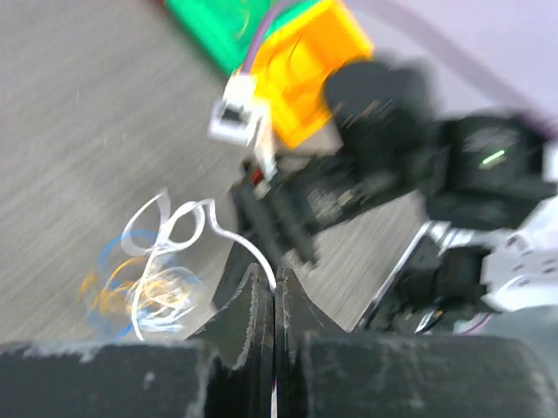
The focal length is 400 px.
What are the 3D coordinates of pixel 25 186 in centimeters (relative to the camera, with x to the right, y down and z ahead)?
(-25.2, -2.3, 39.5)

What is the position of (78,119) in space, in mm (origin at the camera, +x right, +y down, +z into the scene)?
(-218, -97, 435)

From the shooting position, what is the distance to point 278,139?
547 millimetres

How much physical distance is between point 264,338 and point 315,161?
0.256 meters

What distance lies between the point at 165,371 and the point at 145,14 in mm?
560

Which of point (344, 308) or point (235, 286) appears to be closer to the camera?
point (235, 286)

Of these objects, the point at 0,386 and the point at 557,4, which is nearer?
the point at 0,386

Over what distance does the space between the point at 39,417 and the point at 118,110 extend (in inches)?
18.77

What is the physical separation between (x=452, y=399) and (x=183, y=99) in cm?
50.9

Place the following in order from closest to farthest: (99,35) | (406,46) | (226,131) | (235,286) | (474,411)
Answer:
(474,411) → (226,131) → (235,286) → (99,35) → (406,46)

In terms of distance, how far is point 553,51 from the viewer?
55.6 cm

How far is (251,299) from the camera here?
10.4 centimetres

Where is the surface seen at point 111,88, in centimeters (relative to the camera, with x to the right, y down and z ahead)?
(-19.3, -13.8, 46.1)

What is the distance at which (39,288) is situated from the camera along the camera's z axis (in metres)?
0.378

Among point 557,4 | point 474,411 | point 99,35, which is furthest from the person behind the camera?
point 557,4

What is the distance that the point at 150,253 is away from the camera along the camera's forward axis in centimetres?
43.4

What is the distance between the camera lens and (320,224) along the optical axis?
323 mm

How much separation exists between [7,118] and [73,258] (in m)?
0.157

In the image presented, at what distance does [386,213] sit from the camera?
60.8cm

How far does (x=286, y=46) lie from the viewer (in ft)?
1.808

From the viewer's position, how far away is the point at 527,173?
261 millimetres

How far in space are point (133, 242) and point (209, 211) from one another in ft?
0.302

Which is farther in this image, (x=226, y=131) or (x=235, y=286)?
(x=235, y=286)
